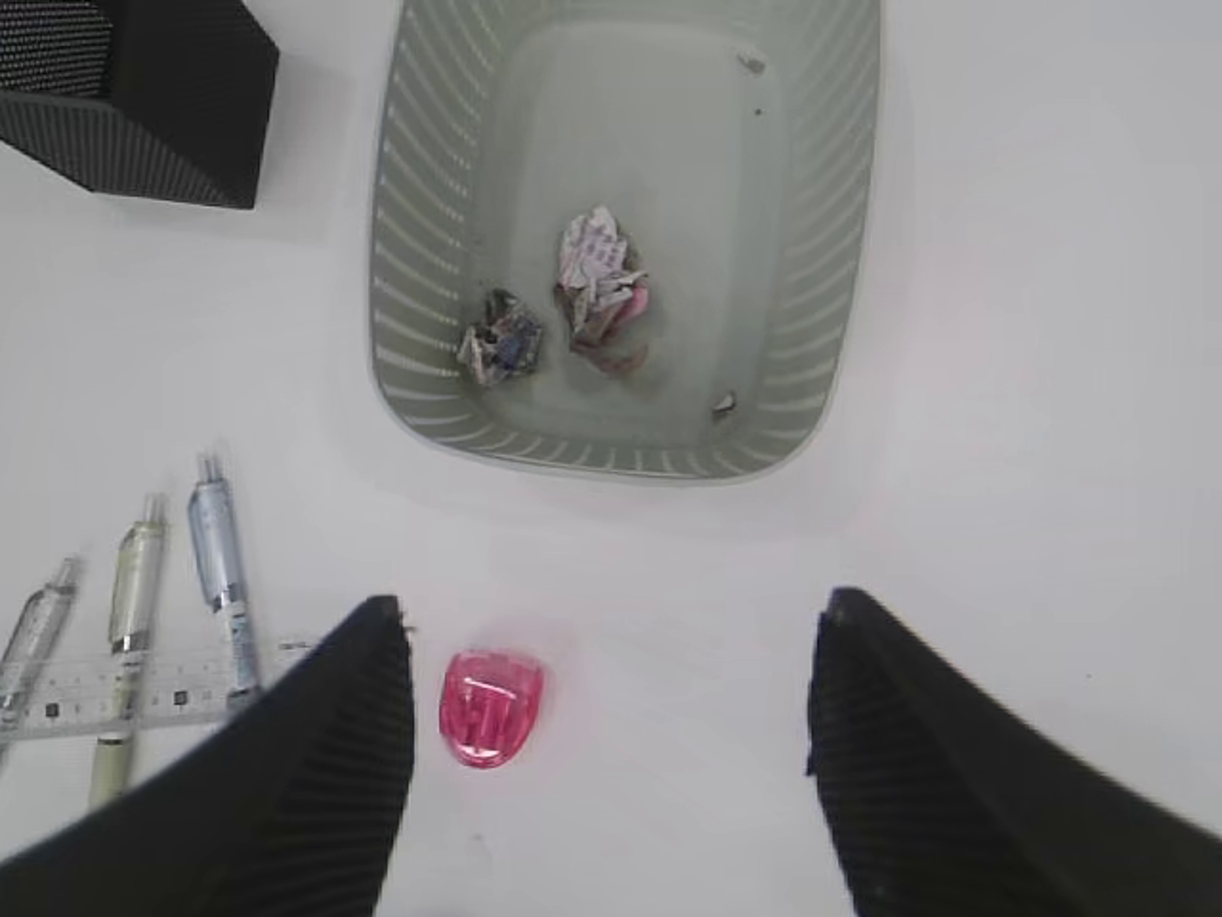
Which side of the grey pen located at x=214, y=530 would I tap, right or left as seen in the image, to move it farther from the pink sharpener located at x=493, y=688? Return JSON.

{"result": "right"}

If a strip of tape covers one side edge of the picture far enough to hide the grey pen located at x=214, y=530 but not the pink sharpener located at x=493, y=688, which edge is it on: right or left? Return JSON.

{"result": "left"}

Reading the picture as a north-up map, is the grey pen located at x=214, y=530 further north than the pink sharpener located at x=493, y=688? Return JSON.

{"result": "yes"}

